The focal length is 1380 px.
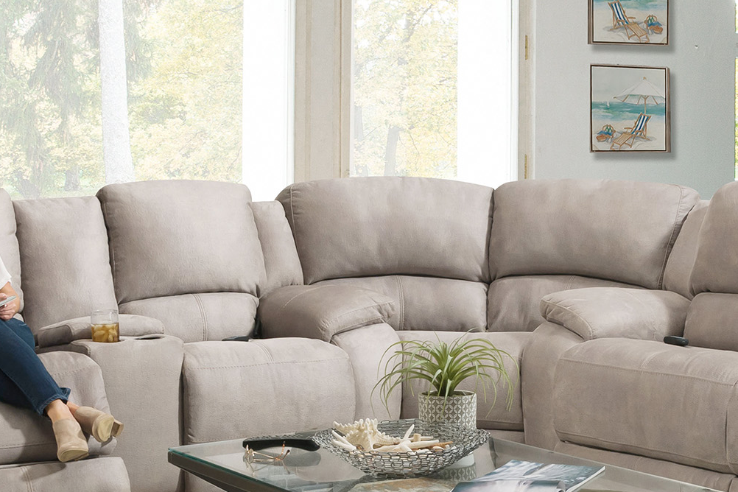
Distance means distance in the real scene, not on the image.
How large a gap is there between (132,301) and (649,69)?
13.5 feet

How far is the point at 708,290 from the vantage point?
4.56 m

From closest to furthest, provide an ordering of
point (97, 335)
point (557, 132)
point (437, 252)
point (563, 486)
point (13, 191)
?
point (563, 486), point (97, 335), point (437, 252), point (13, 191), point (557, 132)

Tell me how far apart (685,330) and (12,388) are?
7.04 ft

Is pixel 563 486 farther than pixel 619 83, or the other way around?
pixel 619 83

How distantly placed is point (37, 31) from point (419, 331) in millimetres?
2586

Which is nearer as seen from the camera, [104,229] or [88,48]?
[104,229]

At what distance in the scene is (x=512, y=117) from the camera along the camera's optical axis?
772 cm

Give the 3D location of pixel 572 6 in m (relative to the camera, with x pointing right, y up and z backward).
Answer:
(1.15, 1.35, -7.77)

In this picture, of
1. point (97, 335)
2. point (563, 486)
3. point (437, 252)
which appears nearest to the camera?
point (563, 486)

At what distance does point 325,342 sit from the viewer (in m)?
4.68

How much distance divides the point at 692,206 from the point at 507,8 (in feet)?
9.97

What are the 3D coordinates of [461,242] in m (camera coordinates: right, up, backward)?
(0.36, 0.01, -5.38)

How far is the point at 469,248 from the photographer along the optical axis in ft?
17.7

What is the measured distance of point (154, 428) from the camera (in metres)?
4.21

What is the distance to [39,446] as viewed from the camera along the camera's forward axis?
3863 millimetres

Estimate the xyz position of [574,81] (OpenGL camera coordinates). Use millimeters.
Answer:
(1169, 932, -7780)

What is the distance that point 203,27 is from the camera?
6919 mm

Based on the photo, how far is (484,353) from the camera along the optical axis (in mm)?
4625

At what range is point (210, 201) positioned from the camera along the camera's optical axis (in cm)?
506

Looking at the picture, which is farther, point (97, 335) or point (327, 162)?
point (327, 162)

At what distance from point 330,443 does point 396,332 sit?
6.21 feet

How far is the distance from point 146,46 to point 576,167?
8.33ft
